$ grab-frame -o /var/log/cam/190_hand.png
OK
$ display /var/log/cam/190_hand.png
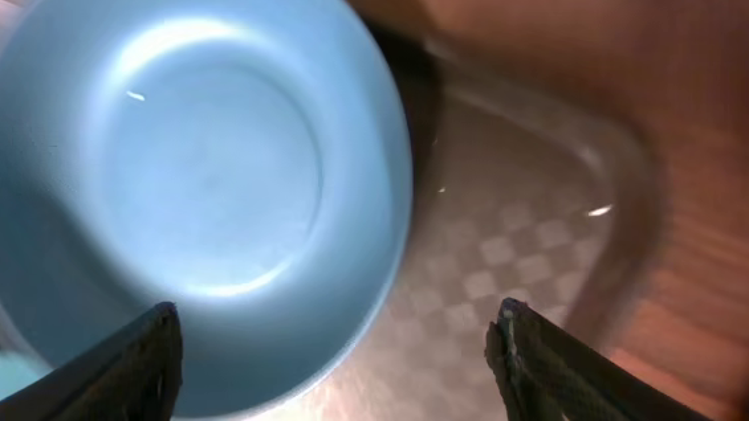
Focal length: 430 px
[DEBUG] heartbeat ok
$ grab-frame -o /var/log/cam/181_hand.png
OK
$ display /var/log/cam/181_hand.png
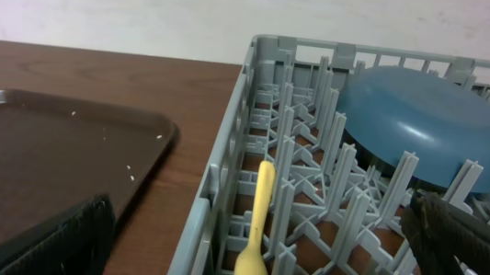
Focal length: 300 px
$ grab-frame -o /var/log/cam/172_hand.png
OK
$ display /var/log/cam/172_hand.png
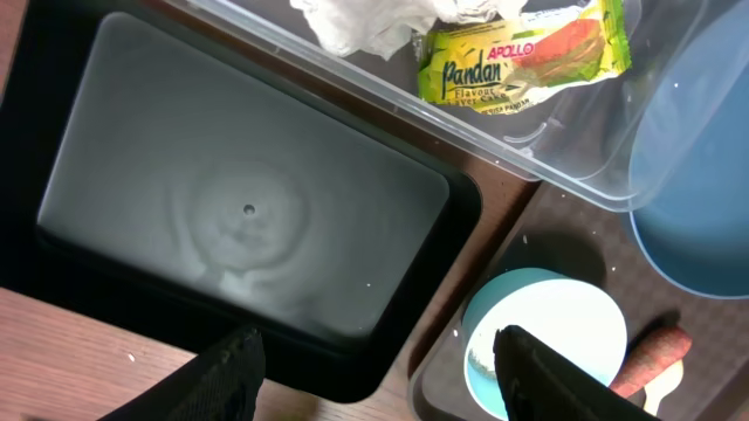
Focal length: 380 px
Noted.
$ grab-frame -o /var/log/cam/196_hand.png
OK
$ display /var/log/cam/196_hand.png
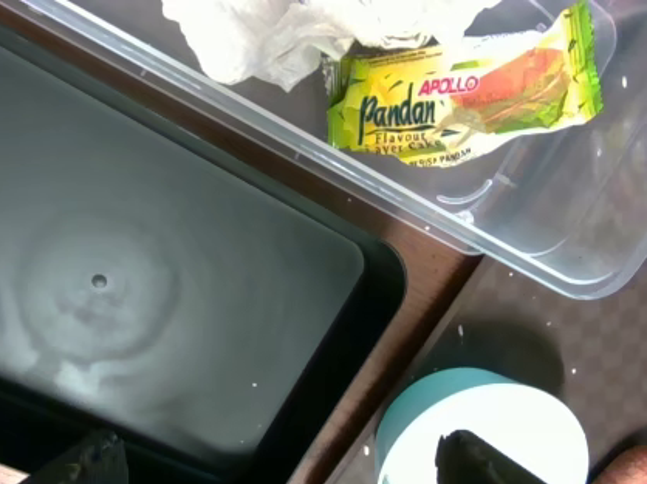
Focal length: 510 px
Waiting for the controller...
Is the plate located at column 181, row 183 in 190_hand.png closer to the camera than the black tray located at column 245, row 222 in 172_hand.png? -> Yes.
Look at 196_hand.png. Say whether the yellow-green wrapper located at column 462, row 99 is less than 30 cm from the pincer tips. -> Yes.
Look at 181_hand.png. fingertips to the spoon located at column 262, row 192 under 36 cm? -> Yes.
